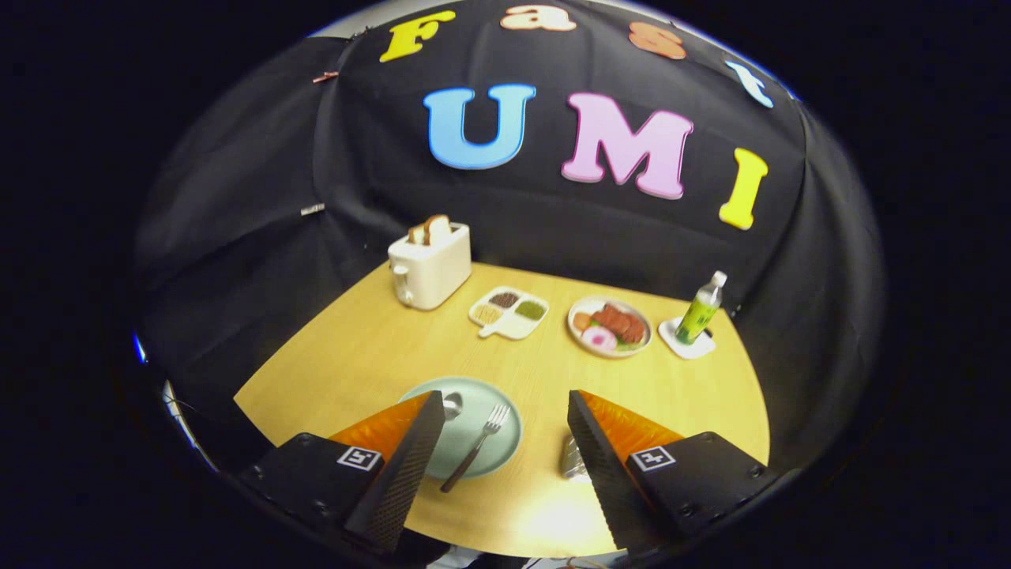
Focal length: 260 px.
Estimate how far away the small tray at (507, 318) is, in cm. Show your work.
Physical size ≈ 18.0 cm
Opposite edges: (468, 310), (546, 314)
Apparent size = √((546 − 468)² + (314 − 310)²) = 78 px
Distance = focal length × physical size / apparent size = 260 × 18.0 / 78 = 60.0 cm
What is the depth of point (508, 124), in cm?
55.9
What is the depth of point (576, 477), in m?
0.27
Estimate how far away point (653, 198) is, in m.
0.60
